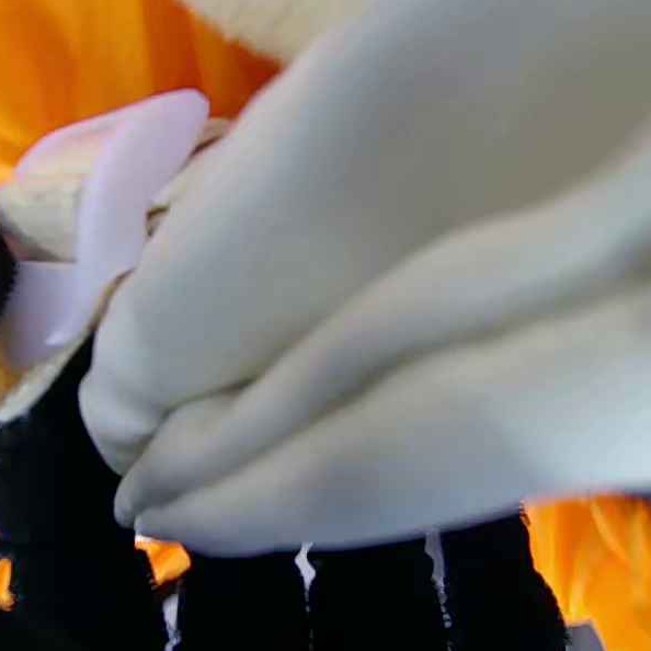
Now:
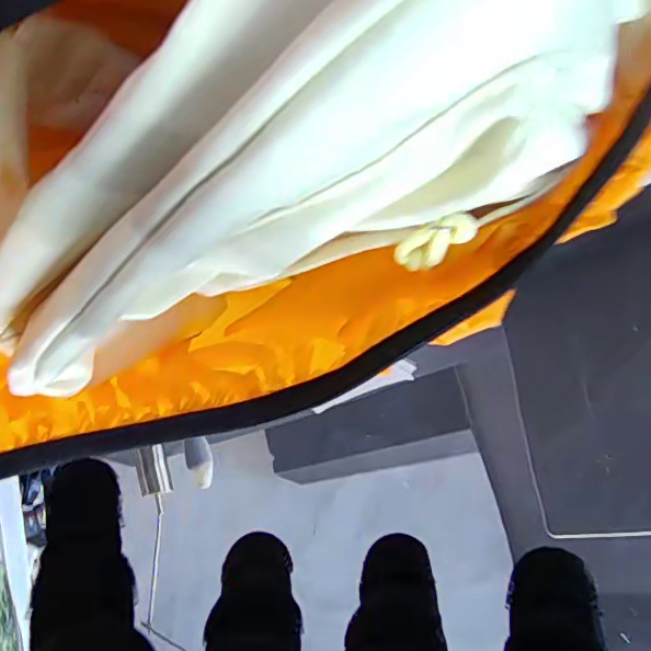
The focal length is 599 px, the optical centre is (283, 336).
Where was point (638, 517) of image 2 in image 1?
out of view
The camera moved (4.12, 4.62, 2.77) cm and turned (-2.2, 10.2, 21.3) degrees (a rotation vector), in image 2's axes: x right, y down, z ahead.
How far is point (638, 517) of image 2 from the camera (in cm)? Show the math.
Match in image 1: out of view, so can't triangulate
Depth by eye ~ 44.6 cm
